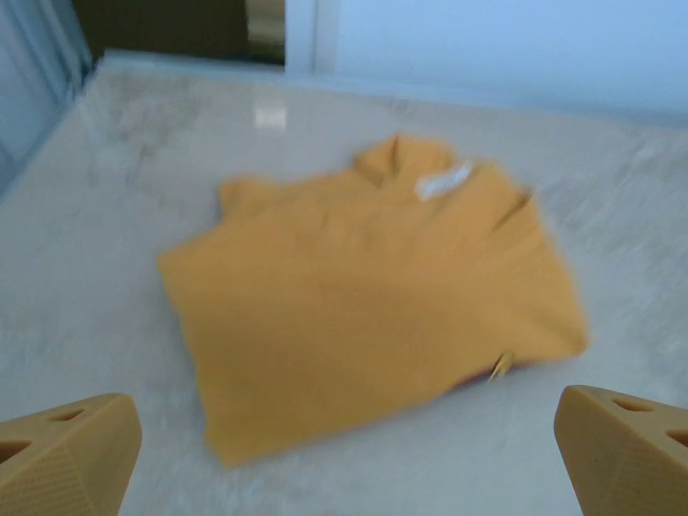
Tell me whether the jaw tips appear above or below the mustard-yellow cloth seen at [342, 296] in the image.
Below
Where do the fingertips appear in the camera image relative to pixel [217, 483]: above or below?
Above
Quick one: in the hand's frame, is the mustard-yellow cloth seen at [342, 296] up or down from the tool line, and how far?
Down by 2.5 inches
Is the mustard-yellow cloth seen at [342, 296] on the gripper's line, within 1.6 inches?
No
